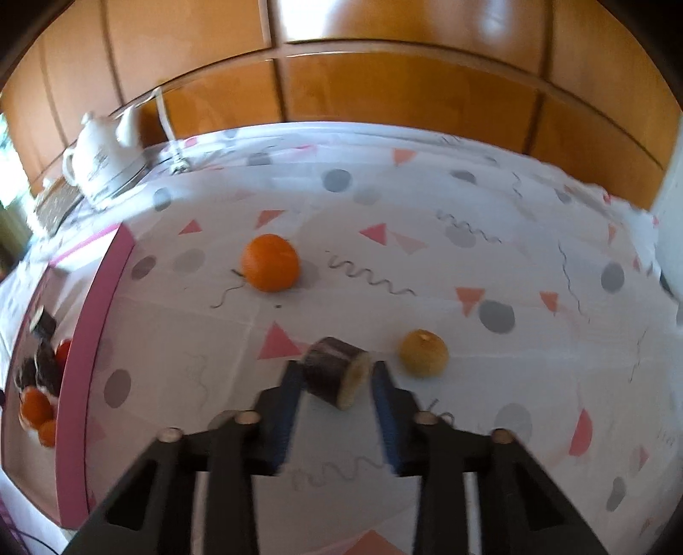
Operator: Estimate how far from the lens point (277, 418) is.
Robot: 3.0 in
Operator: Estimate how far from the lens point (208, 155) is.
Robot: 13.9 in
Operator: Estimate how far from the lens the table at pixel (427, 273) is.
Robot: 7.3 in
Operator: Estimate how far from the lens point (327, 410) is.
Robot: 5.2 in
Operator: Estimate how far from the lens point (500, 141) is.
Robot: 11.0 in
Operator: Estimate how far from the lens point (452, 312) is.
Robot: 6.5 in
